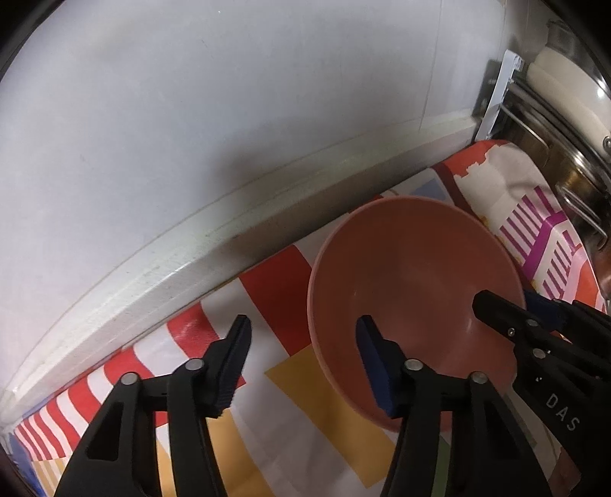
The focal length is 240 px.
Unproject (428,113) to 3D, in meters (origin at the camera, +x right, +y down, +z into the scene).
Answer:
(0.119, -0.138, 0.167)

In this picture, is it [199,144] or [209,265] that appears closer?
[199,144]

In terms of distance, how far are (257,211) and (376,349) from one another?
0.102 m

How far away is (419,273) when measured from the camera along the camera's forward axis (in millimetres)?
134

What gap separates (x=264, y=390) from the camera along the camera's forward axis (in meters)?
0.126

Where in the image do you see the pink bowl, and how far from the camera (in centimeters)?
(412, 290), 13.3 centimeters

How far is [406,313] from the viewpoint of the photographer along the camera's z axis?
0.130m

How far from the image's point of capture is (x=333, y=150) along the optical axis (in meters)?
0.146

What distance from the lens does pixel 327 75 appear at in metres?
0.098

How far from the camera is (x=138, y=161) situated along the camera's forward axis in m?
0.080

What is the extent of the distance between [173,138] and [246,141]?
39 mm

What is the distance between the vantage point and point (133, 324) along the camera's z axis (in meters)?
0.122

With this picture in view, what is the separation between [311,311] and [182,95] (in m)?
0.108

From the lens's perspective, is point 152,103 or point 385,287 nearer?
point 152,103

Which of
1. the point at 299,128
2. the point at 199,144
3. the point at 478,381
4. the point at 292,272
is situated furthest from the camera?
the point at 292,272

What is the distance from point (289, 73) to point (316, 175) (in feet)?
0.237

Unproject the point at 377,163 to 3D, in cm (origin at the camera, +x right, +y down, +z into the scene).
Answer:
(5.7, -7.3, 16.1)

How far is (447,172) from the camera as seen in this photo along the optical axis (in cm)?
17.9
